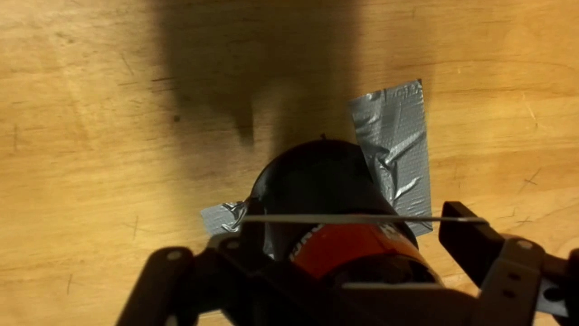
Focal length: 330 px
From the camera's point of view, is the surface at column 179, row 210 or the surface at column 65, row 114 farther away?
The surface at column 179, row 210
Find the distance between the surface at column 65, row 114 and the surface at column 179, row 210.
8.9 cm
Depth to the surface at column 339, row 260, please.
13.9 cm
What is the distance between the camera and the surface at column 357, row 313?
7.7 cm
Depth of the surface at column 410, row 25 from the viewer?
19.7 cm
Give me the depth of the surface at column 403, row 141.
22.9 cm
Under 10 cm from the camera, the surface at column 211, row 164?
No
